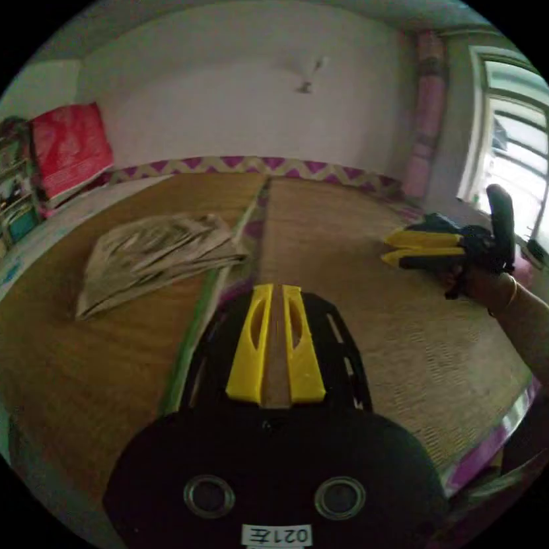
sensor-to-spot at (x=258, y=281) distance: 0.397 m.
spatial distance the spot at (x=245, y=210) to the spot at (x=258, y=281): 0.453 m.
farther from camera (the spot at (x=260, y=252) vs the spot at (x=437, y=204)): The spot at (x=437, y=204).
